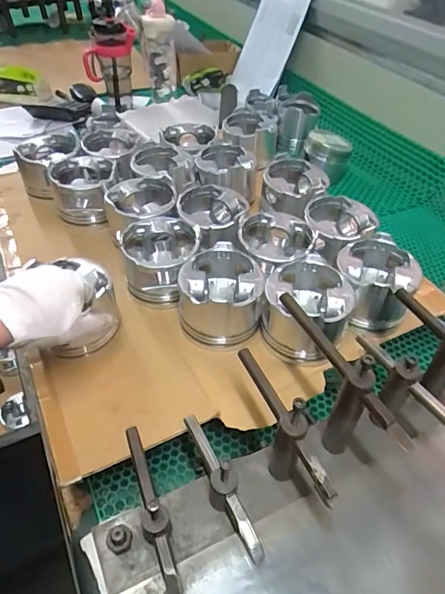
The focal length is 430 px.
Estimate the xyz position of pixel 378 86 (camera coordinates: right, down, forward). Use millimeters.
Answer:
(520, -700, 1435)

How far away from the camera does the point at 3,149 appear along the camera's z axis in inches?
39.61

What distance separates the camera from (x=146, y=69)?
4.102 feet

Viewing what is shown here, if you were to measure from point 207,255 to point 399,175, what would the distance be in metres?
0.67

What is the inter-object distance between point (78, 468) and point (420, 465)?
0.32m

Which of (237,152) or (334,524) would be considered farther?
(237,152)

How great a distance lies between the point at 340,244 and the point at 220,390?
0.26m

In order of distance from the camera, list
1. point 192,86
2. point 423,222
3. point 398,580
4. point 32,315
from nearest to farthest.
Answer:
point 398,580, point 32,315, point 423,222, point 192,86

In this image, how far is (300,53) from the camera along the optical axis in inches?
49.87

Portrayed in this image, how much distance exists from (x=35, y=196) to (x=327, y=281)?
19.92 inches

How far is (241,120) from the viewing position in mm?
854

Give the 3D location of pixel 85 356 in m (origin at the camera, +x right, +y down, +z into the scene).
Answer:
(-0.161, 0.070, 0.506)

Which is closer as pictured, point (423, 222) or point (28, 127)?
point (423, 222)

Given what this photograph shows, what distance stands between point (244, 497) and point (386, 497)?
0.412 ft

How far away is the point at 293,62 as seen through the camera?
1.28 m

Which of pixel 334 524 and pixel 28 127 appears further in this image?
pixel 28 127

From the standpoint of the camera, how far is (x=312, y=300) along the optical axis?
1.802ft

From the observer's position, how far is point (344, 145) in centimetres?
98.1

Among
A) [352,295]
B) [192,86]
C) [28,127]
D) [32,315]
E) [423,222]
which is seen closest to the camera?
[32,315]

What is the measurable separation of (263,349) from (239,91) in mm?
1049

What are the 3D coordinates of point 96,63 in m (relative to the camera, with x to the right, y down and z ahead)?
(-0.341, -0.634, 1.169)

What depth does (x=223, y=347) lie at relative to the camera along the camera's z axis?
1.714 feet

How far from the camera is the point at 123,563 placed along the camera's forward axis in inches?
13.38
